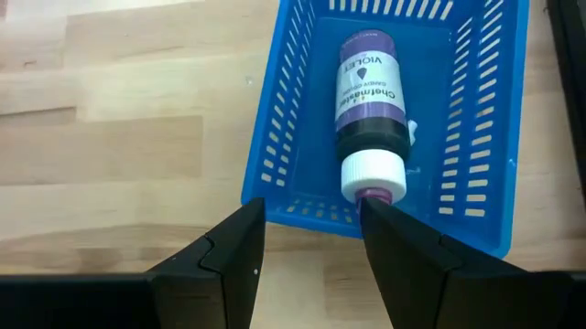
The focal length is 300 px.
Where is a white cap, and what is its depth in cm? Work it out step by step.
Position in the image: (373, 167)
Edges: (341, 175), (405, 175)
Apparent size = 405 - 341 = 64 px
Real size ~ 2.8 cm
Depth = focal length * real size / apparent size = 300 * 2.8 / 64 = 13.1 cm
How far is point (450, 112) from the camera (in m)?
0.18
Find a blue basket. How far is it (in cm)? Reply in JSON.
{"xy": [459, 37], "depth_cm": 18.9}
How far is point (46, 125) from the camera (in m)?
0.23
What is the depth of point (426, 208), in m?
0.18
